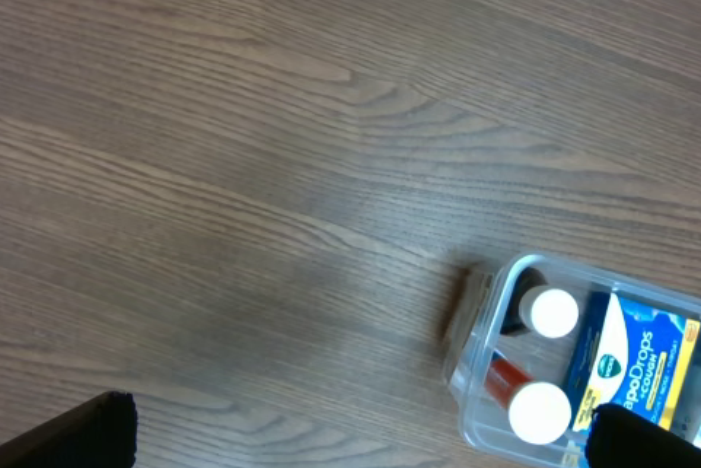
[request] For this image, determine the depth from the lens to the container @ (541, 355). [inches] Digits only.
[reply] 15.8
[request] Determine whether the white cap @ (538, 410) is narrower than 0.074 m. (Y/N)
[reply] Y
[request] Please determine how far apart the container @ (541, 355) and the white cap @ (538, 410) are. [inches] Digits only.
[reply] 6.1
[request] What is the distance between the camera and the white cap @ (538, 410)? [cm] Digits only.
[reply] 25.7
